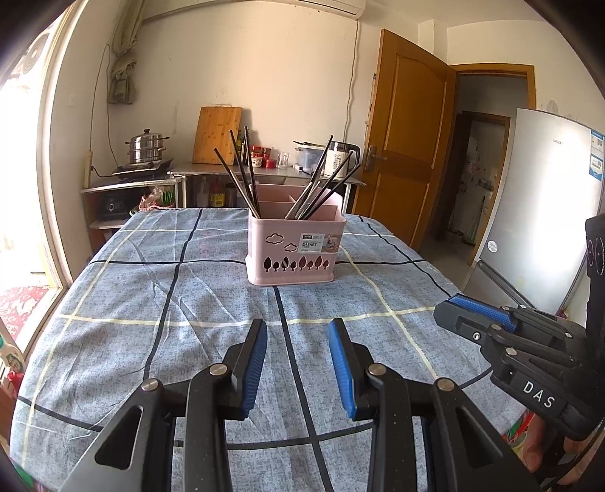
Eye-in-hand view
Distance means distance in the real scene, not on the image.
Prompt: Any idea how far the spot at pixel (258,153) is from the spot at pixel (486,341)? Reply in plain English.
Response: The distance from the spot at pixel (258,153) to the spot at pixel (486,341) is 1.67 m.

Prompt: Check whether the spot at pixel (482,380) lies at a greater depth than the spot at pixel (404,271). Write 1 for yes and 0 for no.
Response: 0

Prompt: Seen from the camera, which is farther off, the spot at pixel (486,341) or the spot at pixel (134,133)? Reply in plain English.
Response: Of the spot at pixel (486,341) and the spot at pixel (134,133), the camera is farther from the spot at pixel (134,133).

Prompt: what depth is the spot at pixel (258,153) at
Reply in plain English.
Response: Relative to the camera, the spot at pixel (258,153) sits at a depth of 1.49 m.

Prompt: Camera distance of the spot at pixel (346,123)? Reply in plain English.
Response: The camera sees the spot at pixel (346,123) at a depth of 1.58 m.

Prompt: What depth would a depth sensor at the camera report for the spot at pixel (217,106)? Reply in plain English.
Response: The picture puts the spot at pixel (217,106) at a depth of 1.29 m.

